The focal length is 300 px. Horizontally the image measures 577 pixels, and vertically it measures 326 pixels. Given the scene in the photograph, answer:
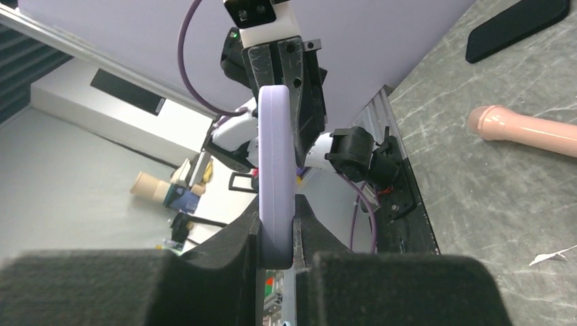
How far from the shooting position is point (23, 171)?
260.1 cm

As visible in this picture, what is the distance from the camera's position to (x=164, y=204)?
9.458ft

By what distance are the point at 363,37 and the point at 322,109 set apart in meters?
0.475

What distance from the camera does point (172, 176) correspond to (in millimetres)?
3250

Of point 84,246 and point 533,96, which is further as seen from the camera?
point 84,246

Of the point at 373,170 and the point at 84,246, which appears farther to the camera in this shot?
the point at 84,246

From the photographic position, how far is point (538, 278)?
1.028ft

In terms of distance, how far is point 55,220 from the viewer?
8.077 ft

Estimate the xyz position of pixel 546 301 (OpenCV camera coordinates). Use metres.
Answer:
(0.259, 0.144, 0.300)

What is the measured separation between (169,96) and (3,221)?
255.3 cm

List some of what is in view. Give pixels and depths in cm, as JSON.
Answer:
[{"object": "phone case", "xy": [275, 155], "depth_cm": 11.0}]

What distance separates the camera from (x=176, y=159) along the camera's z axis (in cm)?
339.5

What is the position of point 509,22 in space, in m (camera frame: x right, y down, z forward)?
(0.354, -0.230, 0.480)

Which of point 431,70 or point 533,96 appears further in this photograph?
point 431,70

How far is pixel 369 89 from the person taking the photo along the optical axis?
0.794 metres

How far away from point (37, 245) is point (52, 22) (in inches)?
92.68

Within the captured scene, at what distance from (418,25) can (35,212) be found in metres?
3.101

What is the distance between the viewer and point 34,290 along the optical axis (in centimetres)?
3.1
